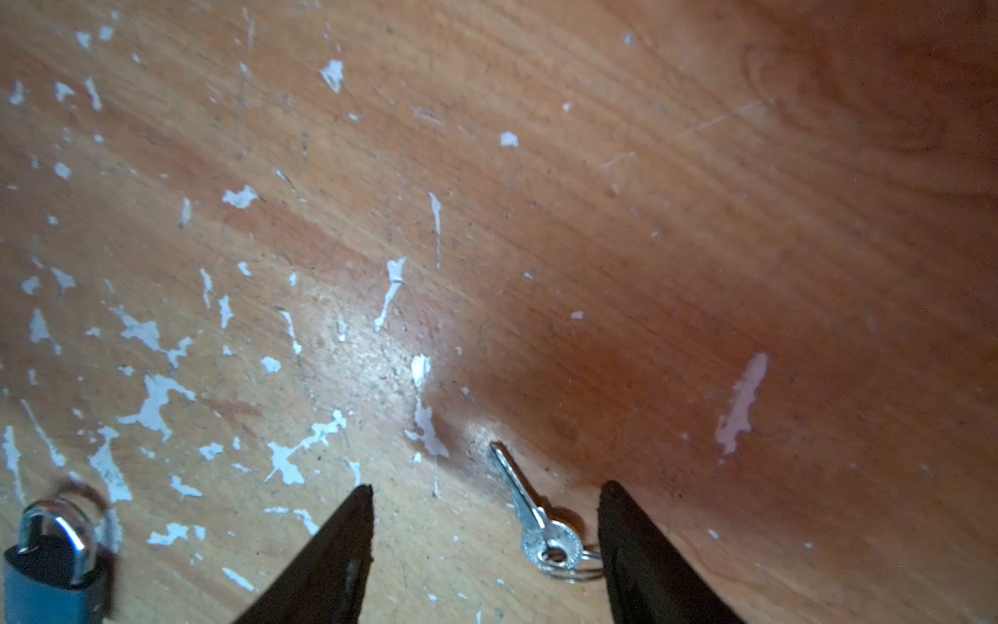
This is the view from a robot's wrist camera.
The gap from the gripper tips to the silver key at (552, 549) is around 0.04 metres.
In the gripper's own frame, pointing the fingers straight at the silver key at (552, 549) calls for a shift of 0.02 metres right and 0.03 metres down.
